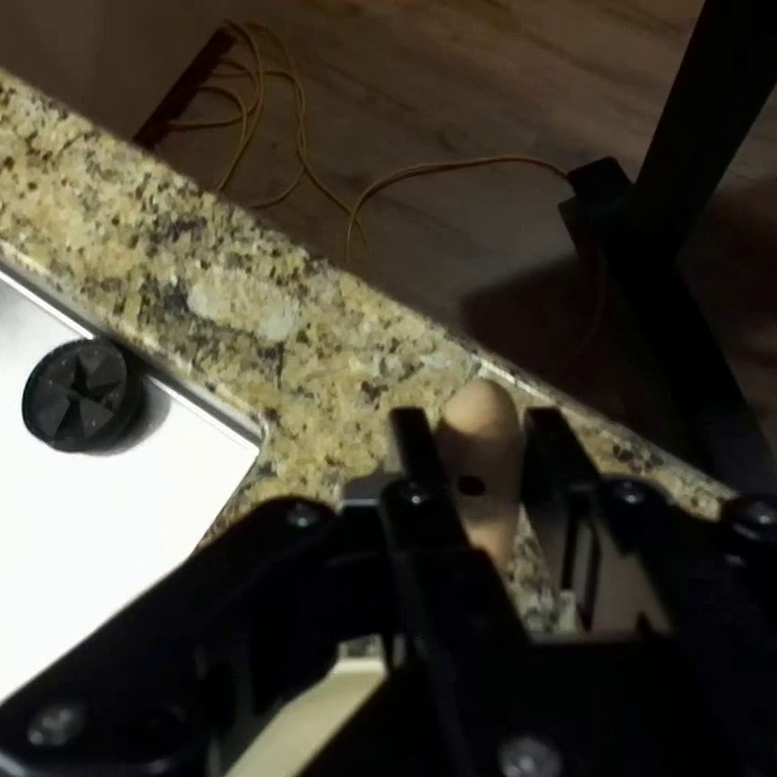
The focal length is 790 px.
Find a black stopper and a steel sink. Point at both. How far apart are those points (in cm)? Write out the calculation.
Black stopper: pixel (80, 395), depth ≈ 56.3 cm
Steel sink: pixel (1, 518), depth ≈ 58.0 cm
Offset in the image plane ≈ 11.0 cm
Depth offset = 58.0 − 56.3 = 1.7 cm
Straight-line distance = √(offset in the image plane² + depth offset²) = √(11.0² + 1.7²) = 11.1 cm
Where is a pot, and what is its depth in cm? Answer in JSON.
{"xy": [314, 718], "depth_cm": 32.5}
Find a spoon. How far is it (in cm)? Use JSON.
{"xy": [482, 426], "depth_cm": 16.2}
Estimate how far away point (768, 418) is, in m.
1.191
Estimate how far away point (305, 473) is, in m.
0.387
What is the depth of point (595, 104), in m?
1.353
